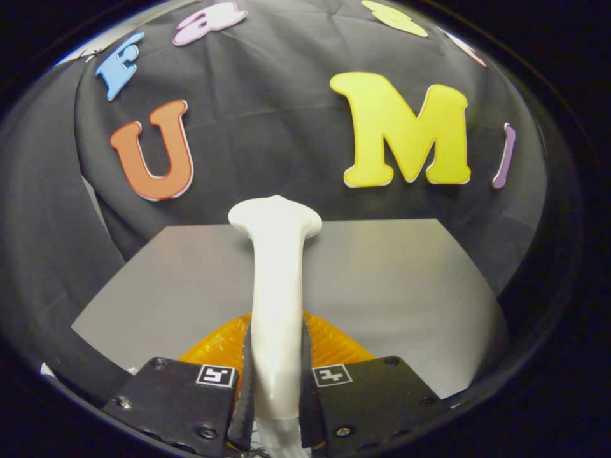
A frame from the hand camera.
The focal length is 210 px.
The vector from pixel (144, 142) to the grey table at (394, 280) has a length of 60.2 centimeters.
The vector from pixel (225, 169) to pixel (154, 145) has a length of 21.1 centimeters.
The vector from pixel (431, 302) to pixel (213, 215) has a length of 49.2 centimeters.
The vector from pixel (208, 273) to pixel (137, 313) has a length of 10.4 centimeters.
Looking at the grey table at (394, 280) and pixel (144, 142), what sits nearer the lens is the grey table at (394, 280).
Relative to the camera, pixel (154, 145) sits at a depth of 35.9 centimeters.
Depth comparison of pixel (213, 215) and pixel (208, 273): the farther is pixel (213, 215).
